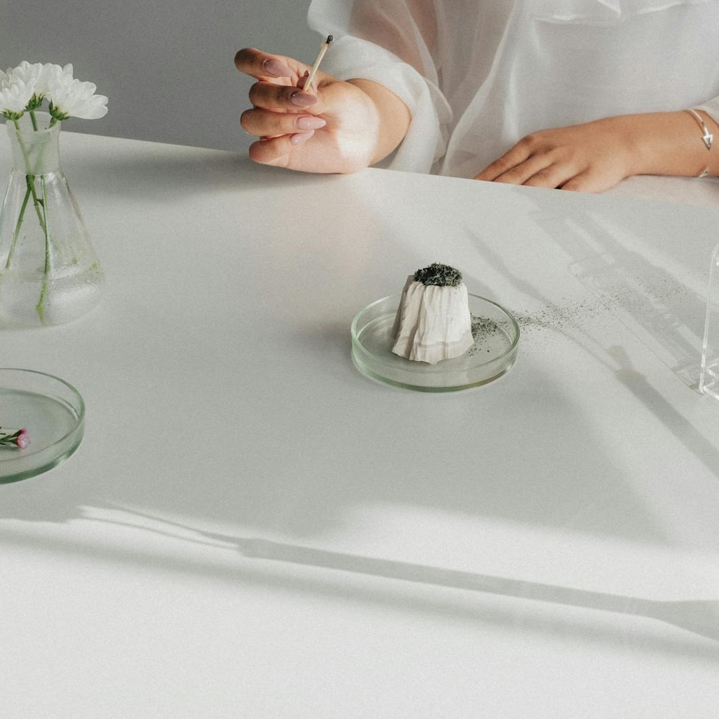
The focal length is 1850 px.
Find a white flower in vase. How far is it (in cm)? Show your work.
Pixel: (42, 201)
Opposite edges: (42, 64), (45, 322)
Apparent span = sqrt((45 - 42)**2 + (322 - 64)**2) = 258 px
Actual span ~ 14.4 cm
Depth = focal length * actual span / apparent span = 1850 * 14.4 / 258 = 103.3 cm
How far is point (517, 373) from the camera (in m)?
1.018
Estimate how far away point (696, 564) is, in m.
0.884
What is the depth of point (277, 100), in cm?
118.2
